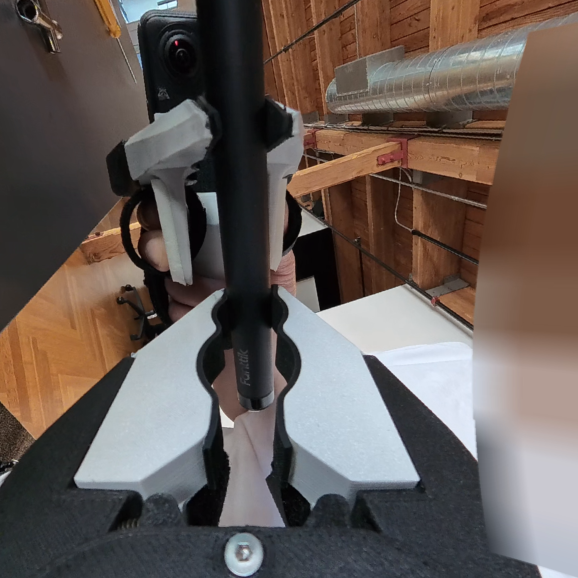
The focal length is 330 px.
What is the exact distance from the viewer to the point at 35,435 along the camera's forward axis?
4.617 ft

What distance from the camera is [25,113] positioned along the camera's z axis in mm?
138

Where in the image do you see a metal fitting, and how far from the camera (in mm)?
[41,21], 176 mm

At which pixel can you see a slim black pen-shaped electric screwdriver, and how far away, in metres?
[233, 138], 0.097 metres

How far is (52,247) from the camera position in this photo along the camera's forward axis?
0.122 m

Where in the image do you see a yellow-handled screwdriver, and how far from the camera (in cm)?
(101,3), 45.0 cm

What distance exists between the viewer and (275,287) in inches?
5.21

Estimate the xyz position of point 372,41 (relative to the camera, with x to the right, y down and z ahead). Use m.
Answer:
(0.808, -2.506, 3.849)

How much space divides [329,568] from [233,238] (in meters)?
0.090

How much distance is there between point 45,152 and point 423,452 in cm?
18.3

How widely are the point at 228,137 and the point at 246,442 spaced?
0.250 meters

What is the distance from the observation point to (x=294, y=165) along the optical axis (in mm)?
130

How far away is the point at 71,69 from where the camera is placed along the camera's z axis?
0.228 meters

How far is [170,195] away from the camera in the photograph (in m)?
0.123

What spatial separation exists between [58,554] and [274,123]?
0.106 metres

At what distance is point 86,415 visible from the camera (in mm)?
70

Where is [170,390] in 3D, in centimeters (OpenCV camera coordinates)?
(-3.0, 2.6, 7.9)
